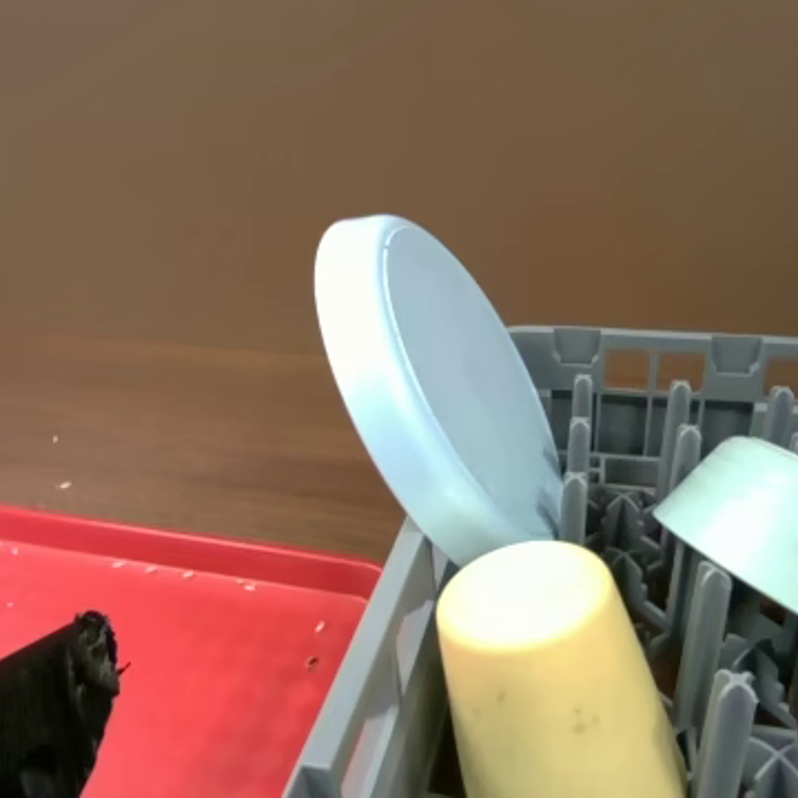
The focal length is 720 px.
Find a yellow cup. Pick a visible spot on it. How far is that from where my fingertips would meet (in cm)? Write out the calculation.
Where the fingertips would meet: at (450, 660), depth ~ 9.5 cm
Yellow cup: at (564, 732), depth ~ 20.6 cm
Forward = object depth - fingertip depth = 20.6 - 9.5 = 11.1 cm
Right of the fingertips ~ 3.2 cm
Down from the fingertips ~ 6.2 cm
Distance = sqrt(forward**2 + right**2 + down**2) = sqrt(11.1**2 + 3.2**2 + 6.2**2) = 13.1 cm
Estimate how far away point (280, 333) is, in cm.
70.0
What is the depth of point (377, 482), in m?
0.49
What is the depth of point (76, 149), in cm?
67.2
